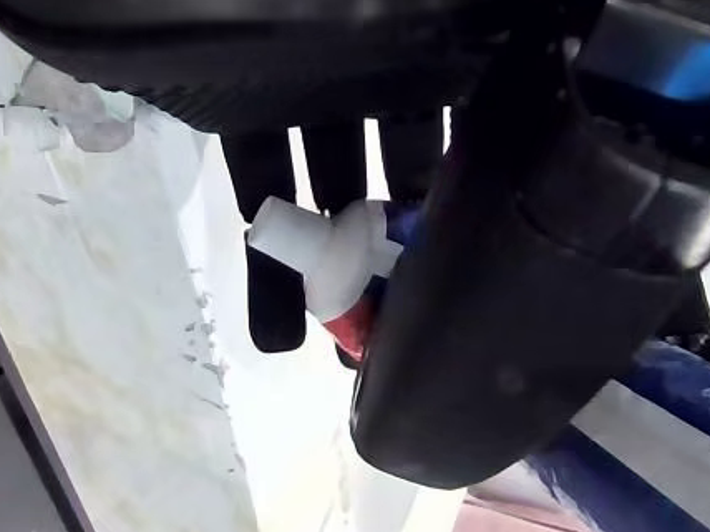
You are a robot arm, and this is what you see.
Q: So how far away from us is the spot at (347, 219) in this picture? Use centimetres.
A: Looks like 10.6 centimetres.
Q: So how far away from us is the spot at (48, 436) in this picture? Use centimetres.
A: Looks like 30.4 centimetres.
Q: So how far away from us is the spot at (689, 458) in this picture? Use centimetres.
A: Looks like 6.7 centimetres.
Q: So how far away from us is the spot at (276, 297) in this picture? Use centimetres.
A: Looks like 13.6 centimetres.
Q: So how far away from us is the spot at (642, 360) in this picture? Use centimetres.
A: Looks like 7.8 centimetres.
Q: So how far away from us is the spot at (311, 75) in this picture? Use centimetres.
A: Looks like 6.4 centimetres.
